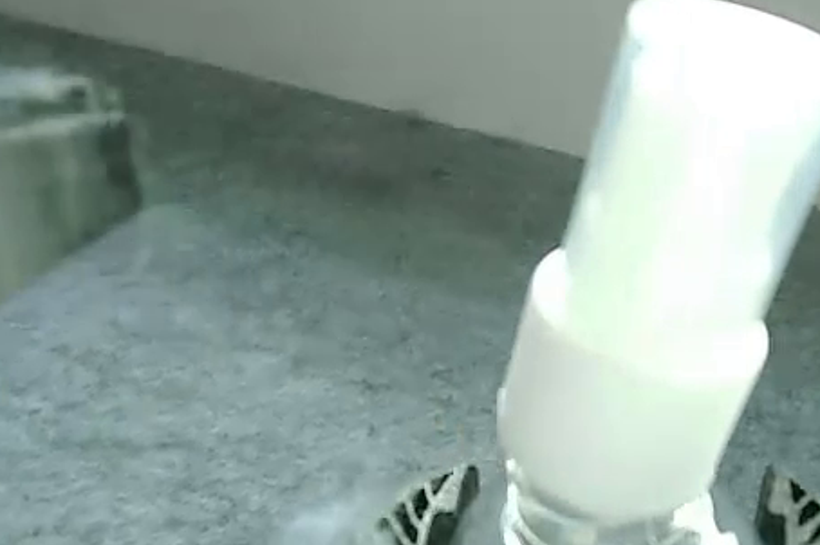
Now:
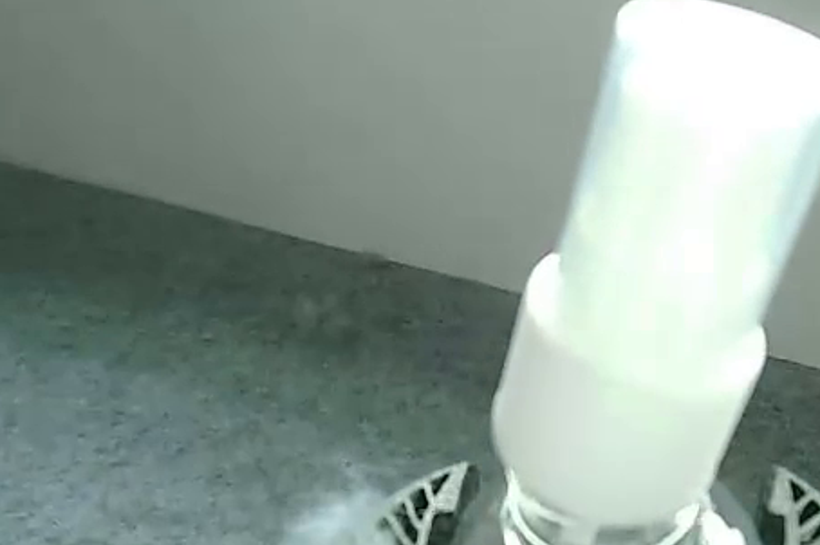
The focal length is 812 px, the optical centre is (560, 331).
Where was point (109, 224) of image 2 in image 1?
[130, 76]
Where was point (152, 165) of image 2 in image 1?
[176, 17]
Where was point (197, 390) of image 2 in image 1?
[218, 224]
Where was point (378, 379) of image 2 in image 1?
[413, 223]
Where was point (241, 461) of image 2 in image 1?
[263, 289]
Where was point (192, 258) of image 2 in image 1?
[216, 109]
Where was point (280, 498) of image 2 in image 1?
[305, 325]
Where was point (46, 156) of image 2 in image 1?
[66, 11]
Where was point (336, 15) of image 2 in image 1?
out of view
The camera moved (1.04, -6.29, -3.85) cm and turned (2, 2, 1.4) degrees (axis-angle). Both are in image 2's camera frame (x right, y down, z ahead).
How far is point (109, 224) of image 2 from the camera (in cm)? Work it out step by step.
Match in image 1: (130, 76)
Lens distortion: small
Corrected for the turn = (130, 76) rotated by (-2, -2, -1.4) degrees = (92, 113)
Shift in y = 113 - 224 = -111 px
Pixels from centre = 113 - 331 = -218 px
Depth = (focal length * move down - pixels from centre * move ahead) / shift = (812 * (-6.29) - (-218) * (-3.85)) / (-111) = (-5107.48 - 839.3) / (-111) = -5946.78 / (-111) = 53.6 cm
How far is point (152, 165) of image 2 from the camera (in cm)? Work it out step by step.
Match in image 1: (176, 17)
Lens distortion: small
Corrected for the turn = (176, 17) rotated by (-2, -2, -1.4) degrees = (139, 54)
Shift in y = 54 - 165 = -111 px
Pixels from centre = 54 - 331 = -277 px
Depth = (focal length * move down - pixels from centre * move ahead) / shift = (812 * (-6.29) - (-277) * (-3.85)) / (-111) = (-5107.48 - 1066.45) / (-111) = -6173.93 / (-111) = 55.6 cm
